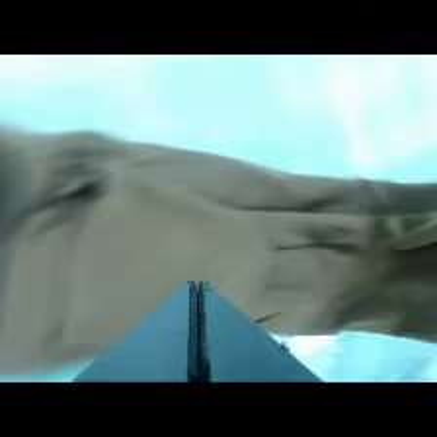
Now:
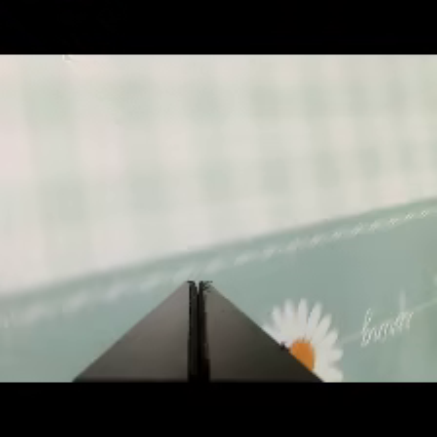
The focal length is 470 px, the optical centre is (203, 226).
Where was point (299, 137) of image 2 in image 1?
[297, 99]
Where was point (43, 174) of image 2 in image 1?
out of view
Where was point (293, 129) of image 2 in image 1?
[291, 91]
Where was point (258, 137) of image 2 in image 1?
[249, 109]
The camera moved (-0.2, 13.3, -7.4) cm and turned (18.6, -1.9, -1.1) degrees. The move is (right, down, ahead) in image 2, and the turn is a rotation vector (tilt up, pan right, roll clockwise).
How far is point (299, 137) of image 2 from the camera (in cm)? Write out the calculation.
In image 1: (297, 99)
Lens distortion: small
Corrected for the turn = (297, 99) rotated by (-18.6, 1.9, 1.1) degrees = (311, 256)
Shift in y = 256 − 137 = 119 px
Pixels from centre = 256 − 226 = 30 px
Depth = (focal length × move down − pixels from centre × move ahead) ÷ shift = (470 × 13.3 − 30 × (-7.4)) ÷ 119 = (6251 − (-222)) ÷ 119 = 6473 ÷ 119 = 54.4 cm
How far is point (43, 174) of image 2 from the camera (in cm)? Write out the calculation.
In image 1: out of view, so can't triangulate
Estimated depth ≈ 39.1 cm
